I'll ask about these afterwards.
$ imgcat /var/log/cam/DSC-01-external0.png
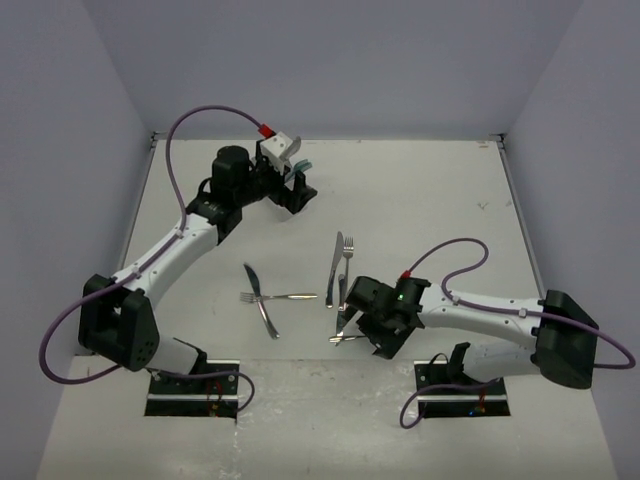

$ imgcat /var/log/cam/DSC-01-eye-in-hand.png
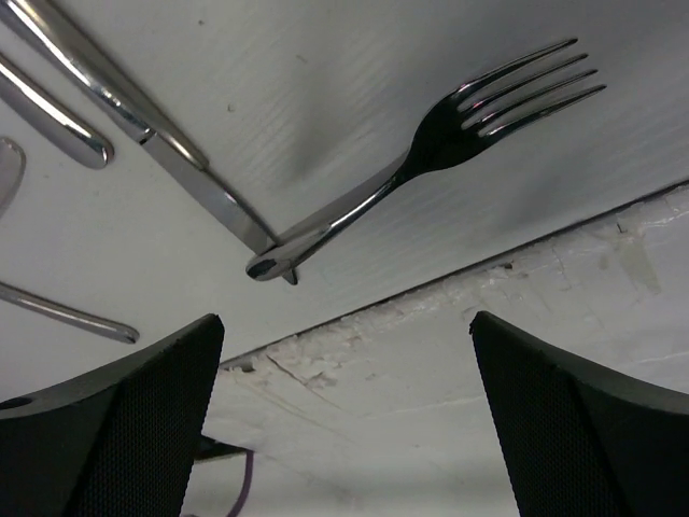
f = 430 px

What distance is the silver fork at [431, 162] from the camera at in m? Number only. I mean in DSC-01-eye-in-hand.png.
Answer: 0.147
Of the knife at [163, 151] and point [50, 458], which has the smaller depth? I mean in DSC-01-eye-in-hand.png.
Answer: point [50, 458]
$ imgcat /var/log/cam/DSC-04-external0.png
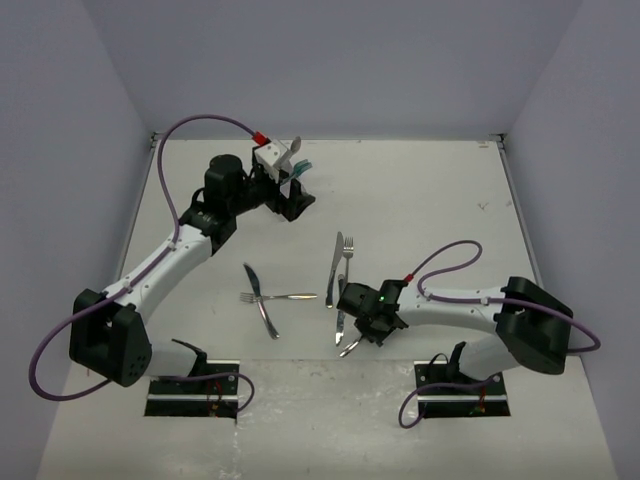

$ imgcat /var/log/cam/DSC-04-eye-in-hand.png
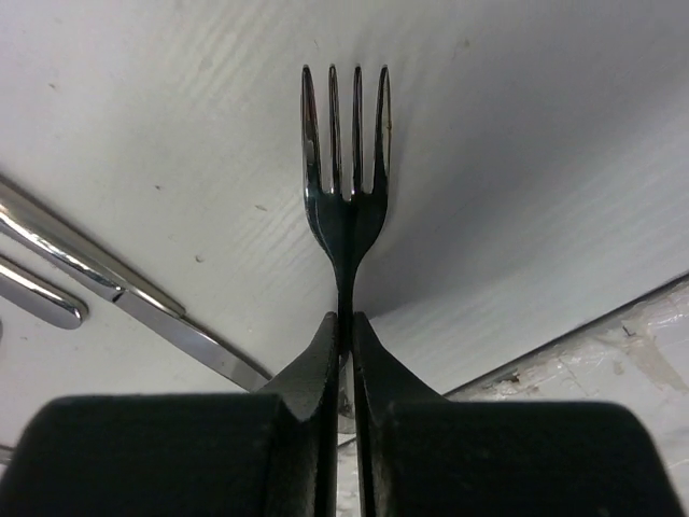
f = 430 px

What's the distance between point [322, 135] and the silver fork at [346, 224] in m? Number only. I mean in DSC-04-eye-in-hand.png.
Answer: 0.025
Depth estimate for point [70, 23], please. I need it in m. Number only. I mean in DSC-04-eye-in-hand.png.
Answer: 0.103
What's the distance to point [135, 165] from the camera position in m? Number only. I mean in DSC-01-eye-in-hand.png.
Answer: 0.177
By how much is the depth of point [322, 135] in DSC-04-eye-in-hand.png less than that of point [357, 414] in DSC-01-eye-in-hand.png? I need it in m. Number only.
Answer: 0.183
